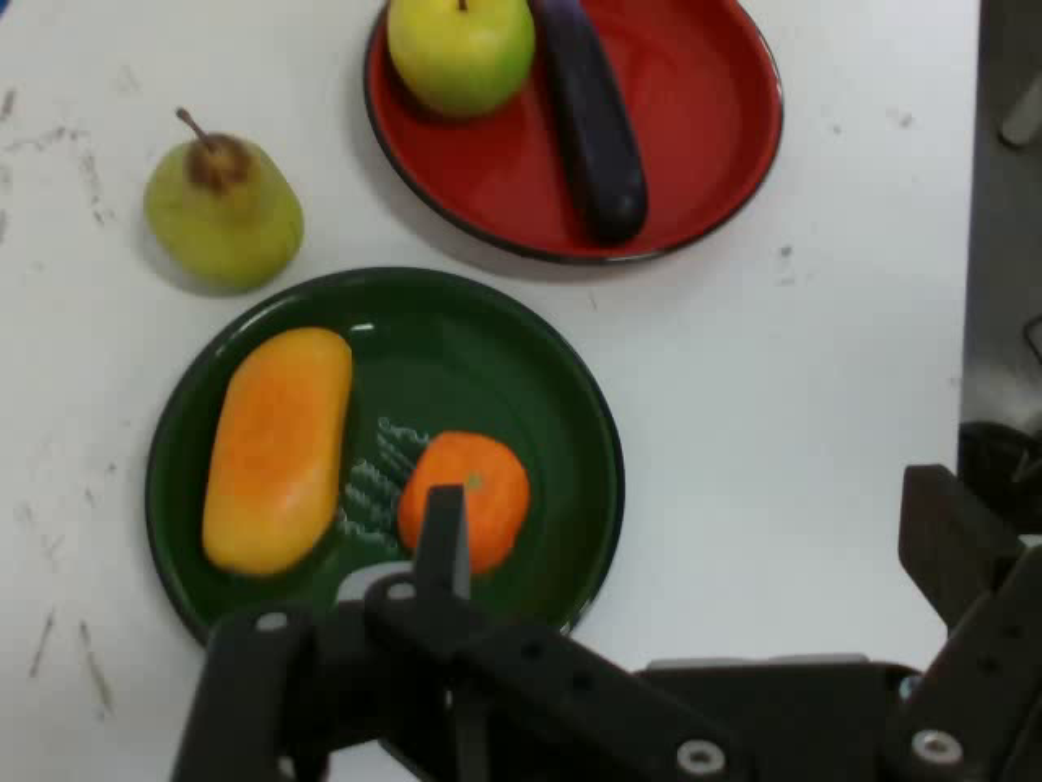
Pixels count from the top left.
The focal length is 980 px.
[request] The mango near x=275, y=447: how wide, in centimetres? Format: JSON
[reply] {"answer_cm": 5.6}
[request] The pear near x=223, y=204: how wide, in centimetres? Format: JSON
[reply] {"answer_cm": 7.7}
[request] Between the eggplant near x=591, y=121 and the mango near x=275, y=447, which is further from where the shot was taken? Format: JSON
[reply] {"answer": "eggplant"}
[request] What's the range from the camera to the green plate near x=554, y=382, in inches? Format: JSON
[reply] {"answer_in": 19.7}
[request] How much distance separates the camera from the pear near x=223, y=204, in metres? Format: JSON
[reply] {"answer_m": 0.457}
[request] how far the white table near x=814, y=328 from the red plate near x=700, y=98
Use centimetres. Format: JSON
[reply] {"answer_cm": 15.9}
